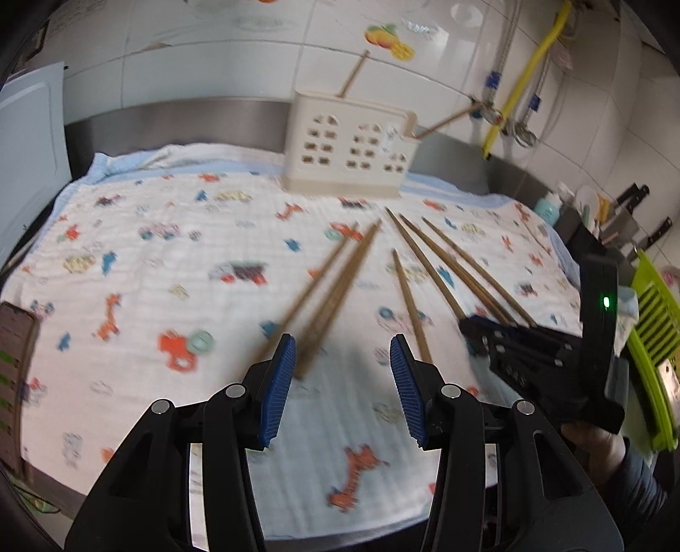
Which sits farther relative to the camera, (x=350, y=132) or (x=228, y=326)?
(x=350, y=132)

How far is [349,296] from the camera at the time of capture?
238mm

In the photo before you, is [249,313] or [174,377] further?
[249,313]

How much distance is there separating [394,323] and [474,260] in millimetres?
190

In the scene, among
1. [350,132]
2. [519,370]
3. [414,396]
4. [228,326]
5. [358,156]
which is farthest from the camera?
[358,156]

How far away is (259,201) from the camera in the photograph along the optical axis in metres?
0.318

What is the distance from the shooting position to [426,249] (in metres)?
0.323

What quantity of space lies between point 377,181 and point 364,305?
22.3cm

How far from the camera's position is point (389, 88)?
0.393 m

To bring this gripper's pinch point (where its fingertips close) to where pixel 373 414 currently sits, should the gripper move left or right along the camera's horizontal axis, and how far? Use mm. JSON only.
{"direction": "right", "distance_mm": 21}

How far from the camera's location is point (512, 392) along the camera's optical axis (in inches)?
7.56

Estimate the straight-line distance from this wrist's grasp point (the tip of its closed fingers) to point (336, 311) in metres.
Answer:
0.091

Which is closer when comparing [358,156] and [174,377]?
[174,377]

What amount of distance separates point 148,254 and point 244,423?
22.9cm

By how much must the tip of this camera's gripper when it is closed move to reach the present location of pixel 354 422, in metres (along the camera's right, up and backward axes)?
(0.008, -0.065, -0.025)

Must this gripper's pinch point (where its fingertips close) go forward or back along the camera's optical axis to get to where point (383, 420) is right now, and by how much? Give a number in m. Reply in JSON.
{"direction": "forward", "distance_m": 0.030}

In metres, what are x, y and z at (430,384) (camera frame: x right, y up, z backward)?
(0.029, -0.037, -0.079)

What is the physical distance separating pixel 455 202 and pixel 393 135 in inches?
9.06

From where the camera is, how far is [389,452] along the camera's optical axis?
0.143m

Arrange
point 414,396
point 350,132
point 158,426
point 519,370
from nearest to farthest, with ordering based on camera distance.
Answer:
1. point 158,426
2. point 414,396
3. point 519,370
4. point 350,132

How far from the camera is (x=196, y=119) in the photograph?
33.0 centimetres

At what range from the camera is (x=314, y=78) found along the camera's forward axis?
35.6cm

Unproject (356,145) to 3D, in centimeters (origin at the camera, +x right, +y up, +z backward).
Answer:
(1.8, 17.3, -31.9)

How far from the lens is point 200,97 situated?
322 mm

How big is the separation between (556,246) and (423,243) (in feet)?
1.332

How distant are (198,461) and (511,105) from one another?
74.5cm

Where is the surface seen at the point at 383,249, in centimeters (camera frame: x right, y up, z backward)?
(4.7, 2.9, -30.1)
